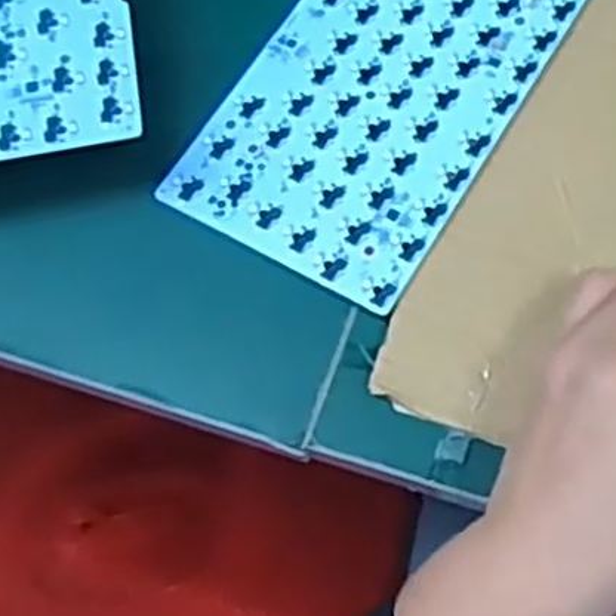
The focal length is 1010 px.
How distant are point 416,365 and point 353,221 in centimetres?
7.0

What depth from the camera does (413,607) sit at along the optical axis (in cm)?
34.8

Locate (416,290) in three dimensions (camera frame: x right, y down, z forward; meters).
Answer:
(0.045, -0.007, 0.418)

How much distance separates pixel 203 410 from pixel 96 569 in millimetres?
700

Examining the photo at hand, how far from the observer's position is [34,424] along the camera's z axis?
1.037m

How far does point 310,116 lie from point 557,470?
0.673 feet

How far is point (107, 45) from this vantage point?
44.7 centimetres

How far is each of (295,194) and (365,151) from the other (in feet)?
0.118

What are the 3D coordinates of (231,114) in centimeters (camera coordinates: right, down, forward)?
(-3.4, -8.8, 46.7)

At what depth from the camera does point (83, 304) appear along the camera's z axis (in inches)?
17.95

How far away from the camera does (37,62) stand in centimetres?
44.7

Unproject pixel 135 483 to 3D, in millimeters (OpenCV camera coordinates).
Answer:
(-174, 180, 1065)

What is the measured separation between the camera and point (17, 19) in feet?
1.500

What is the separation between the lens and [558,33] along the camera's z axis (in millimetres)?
451

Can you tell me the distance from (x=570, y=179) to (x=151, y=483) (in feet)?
2.422

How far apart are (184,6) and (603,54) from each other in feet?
0.710

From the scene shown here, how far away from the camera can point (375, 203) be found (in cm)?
43.3

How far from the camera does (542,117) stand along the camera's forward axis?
1.425ft
